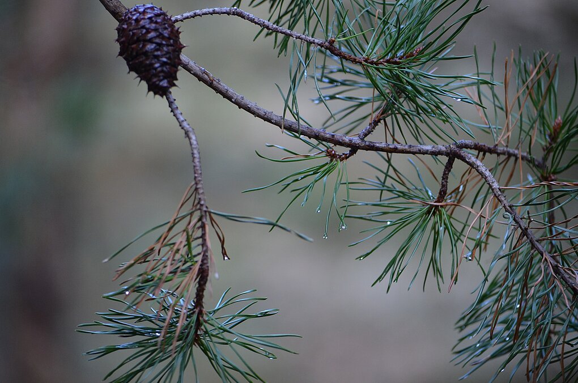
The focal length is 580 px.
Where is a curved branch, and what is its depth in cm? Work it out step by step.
Pixel: (298, 36)
Endpoints: (172, 17), (415, 55)
Span in pixels = sqrt((415 - 172)^2 + (55 - 17)^2) = 246 px
Actual span: about 14.0 cm
Distance from the camera = focal length * actual span / span in pixels = 580 * 14.0 / 246 = 33.0 cm
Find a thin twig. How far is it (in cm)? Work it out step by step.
Pixel: (202, 210)
Endpoints: (169, 90), (195, 336)
Span in pixels = sqrt((195 - 169)^2 + (336 - 90)^2) = 247 px
Actual span: about 11.4 cm
Distance from the camera = focal length * actual span / span in pixels = 580 * 11.4 / 247 = 26.8 cm
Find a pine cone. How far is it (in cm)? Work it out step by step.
Pixel: (151, 47)
Endpoints: (136, 5), (166, 93)
Span in pixels = sqrt((166 - 136)^2 + (93 - 5)^2) = 93 px
Actual span: about 4.6 cm
Distance from the camera = focal length * actual span / span in pixels = 580 * 4.6 / 93 = 28.7 cm
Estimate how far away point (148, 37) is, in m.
0.29
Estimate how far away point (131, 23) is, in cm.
29.5
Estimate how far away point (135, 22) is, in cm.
29.4
